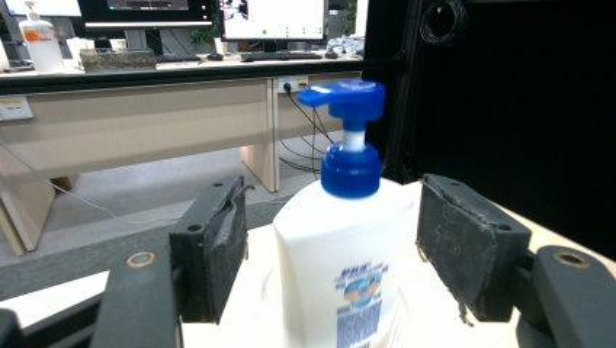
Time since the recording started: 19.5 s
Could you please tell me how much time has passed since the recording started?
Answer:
19.5 s
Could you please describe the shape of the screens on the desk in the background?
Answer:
The screens look rectangular.
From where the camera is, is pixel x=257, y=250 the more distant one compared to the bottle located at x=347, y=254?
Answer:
yep
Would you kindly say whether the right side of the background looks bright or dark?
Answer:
It looks very dark.
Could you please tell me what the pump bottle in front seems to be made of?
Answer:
It seems to be made of plastic.
